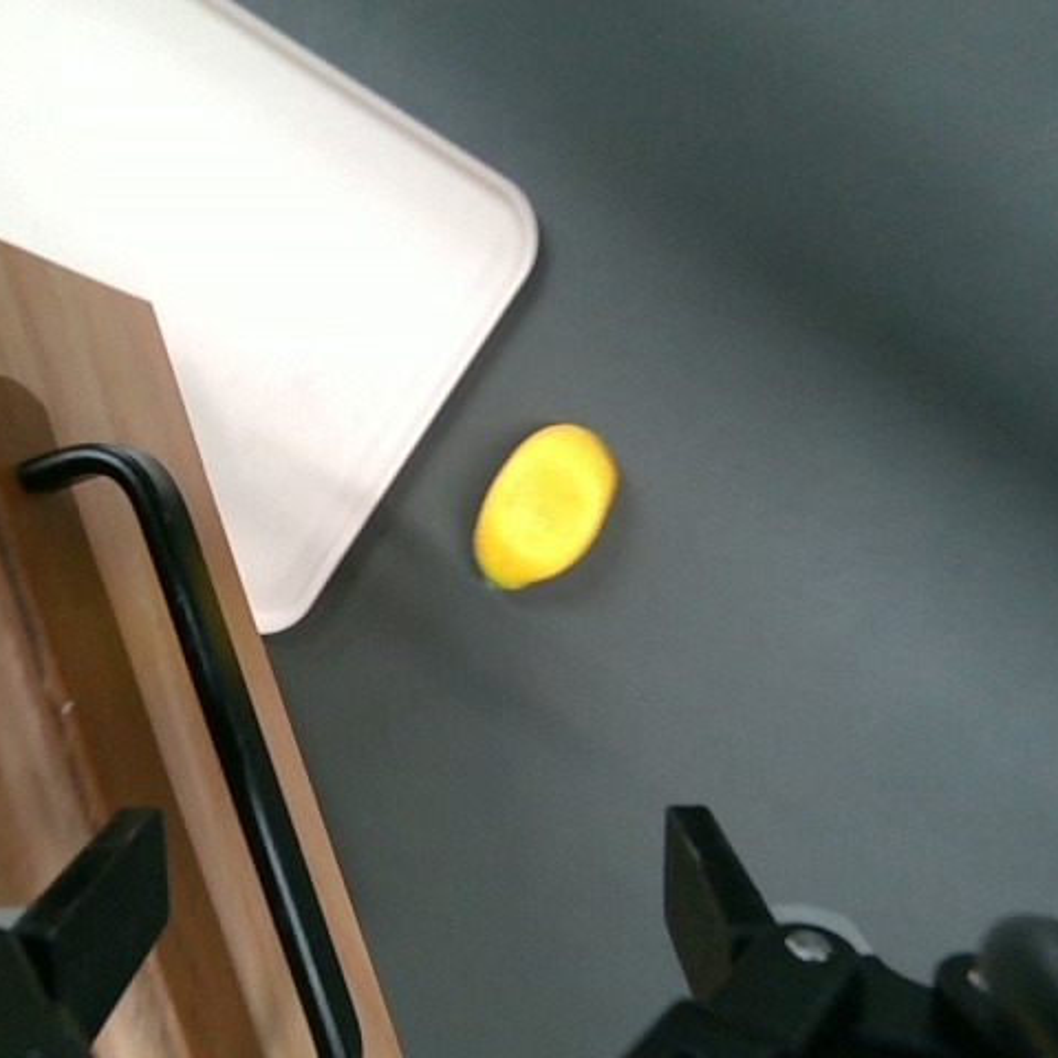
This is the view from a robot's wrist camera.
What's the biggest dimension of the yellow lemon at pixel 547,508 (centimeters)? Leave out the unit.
8.8
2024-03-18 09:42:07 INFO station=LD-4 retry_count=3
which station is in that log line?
The station is LD-4.
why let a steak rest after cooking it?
Resting lets the juices settle back into the meat so fewer run out when it's cut.
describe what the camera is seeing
A yellow lemon-like object sits on a dark grey surface next to a white tray, with a wooden piece with a black handle at left and black gripper fingers at the bottom.
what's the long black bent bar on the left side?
It looks like a handle mounted on a wooden panel.
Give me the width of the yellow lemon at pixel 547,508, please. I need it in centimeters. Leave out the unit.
5.5
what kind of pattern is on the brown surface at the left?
wood grain
